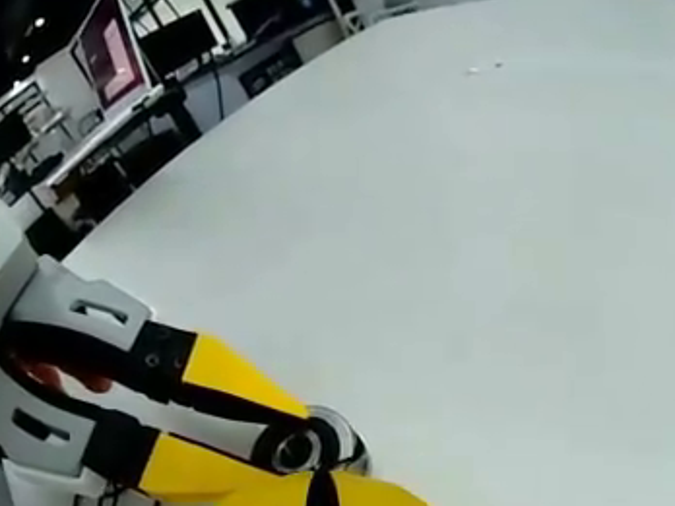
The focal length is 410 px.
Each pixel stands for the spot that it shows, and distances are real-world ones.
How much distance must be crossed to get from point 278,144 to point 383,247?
0.270 meters

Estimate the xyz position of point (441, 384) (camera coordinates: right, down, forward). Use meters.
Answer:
(0.041, 0.052, 0.153)

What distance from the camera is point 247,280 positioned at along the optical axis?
264 mm

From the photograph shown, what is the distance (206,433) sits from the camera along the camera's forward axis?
176 mm

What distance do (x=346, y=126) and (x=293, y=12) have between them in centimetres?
233.2

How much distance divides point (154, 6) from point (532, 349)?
15.686 feet

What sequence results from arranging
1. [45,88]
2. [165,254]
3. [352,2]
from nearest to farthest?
[165,254] → [352,2] → [45,88]

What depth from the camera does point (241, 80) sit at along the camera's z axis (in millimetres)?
1963

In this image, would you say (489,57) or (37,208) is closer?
(489,57)

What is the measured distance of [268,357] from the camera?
20.2cm

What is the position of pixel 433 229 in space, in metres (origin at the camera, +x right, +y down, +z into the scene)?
(0.055, -0.013, 0.230)

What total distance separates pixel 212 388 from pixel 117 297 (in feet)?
0.177

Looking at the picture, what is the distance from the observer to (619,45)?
35.5 cm

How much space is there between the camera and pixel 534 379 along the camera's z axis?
138mm

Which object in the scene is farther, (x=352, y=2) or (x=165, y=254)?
(x=352, y=2)

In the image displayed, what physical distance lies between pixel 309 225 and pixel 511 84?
24.9cm

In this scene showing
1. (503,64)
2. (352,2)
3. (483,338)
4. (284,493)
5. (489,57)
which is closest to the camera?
(284,493)

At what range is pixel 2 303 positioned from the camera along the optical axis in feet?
0.363

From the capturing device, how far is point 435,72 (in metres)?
0.457

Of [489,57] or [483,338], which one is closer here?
[483,338]

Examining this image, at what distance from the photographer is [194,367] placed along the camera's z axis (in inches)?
5.29

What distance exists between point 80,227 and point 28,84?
8.119ft

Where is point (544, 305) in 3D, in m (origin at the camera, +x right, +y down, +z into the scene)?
(0.090, 0.022, 0.161)
